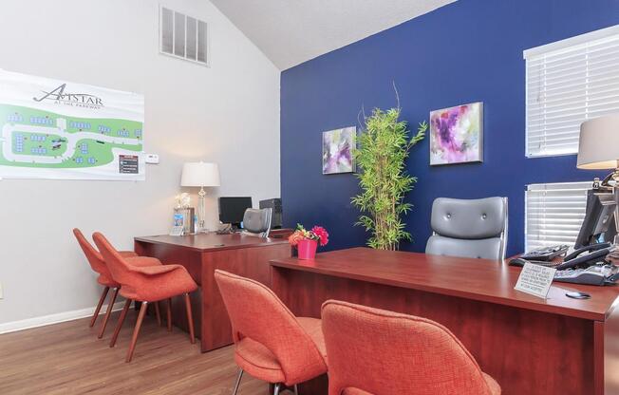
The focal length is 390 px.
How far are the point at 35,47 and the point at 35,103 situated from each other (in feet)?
1.64

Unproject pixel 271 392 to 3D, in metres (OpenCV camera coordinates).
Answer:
(-0.20, 1.03, 2.04)

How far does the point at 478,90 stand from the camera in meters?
3.46

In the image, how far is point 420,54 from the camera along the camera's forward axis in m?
3.92

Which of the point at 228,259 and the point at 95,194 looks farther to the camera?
the point at 95,194

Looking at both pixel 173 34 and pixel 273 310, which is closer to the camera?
pixel 273 310

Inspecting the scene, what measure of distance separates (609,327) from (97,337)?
329cm

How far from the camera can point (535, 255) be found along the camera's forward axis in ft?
6.10

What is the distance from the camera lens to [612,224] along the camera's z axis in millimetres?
2102

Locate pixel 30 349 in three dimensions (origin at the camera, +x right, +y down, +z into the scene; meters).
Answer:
(-2.04, 1.12, 2.83)

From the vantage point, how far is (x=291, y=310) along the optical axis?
207cm

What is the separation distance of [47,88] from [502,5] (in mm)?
4063

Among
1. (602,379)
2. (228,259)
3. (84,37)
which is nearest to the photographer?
(602,379)

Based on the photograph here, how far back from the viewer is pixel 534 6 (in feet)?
10.3

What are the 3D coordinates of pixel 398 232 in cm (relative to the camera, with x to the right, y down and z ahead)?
(88, 34, 383)

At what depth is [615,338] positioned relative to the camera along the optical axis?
3.86ft

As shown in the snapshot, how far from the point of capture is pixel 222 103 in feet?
15.5

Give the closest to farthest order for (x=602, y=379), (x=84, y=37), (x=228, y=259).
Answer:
(x=602, y=379), (x=228, y=259), (x=84, y=37)

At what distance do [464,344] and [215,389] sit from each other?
1469 millimetres

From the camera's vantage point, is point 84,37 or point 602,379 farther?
point 84,37

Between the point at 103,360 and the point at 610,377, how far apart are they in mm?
2778

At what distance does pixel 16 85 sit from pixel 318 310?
10.7 ft

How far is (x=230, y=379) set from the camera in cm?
235
